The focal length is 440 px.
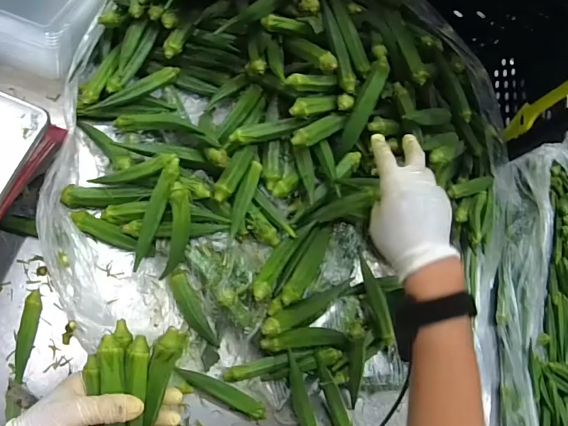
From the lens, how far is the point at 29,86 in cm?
44.3

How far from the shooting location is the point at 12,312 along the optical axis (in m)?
0.36

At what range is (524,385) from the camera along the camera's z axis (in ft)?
1.90

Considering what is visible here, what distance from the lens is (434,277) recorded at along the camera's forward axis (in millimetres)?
343

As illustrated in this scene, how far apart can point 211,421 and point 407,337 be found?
220 mm

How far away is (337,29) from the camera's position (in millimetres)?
482

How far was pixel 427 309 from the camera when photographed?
1.141 feet

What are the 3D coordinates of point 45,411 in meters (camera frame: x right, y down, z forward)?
(-0.160, 0.139, 0.247)

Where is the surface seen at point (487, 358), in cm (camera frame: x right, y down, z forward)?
(32.4, 20.1, 58.7)

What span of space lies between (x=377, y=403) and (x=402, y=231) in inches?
9.72

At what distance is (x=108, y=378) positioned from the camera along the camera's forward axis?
27.7cm

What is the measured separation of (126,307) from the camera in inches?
16.27

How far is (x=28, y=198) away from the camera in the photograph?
0.40 metres

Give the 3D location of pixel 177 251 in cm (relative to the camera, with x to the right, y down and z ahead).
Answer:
(-10.4, 3.8, 41.8)
